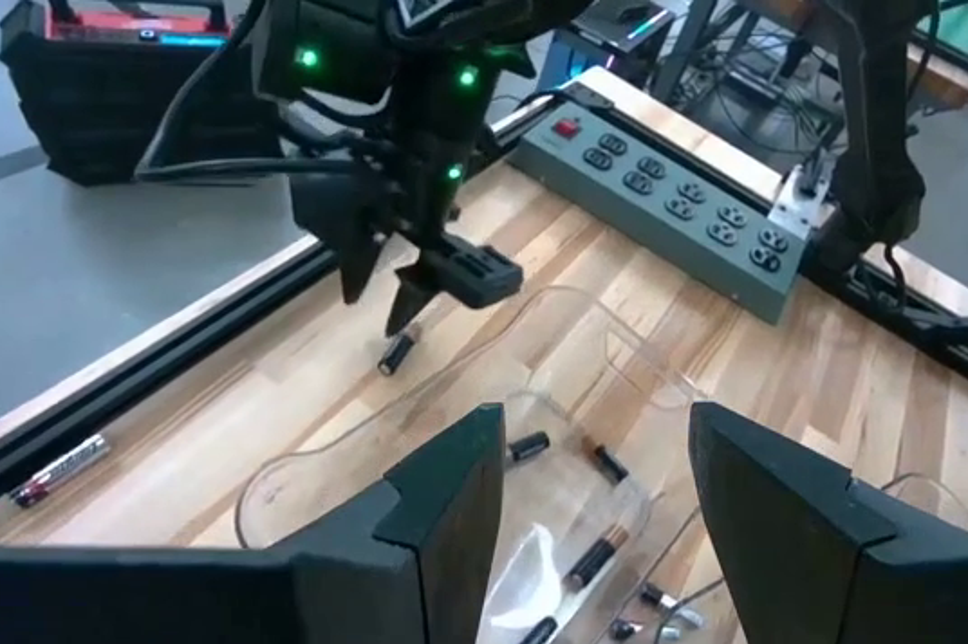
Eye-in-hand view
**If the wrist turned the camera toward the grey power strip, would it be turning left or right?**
right

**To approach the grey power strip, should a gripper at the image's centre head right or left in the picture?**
right

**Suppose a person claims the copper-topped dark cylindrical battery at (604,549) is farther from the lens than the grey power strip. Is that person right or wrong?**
wrong

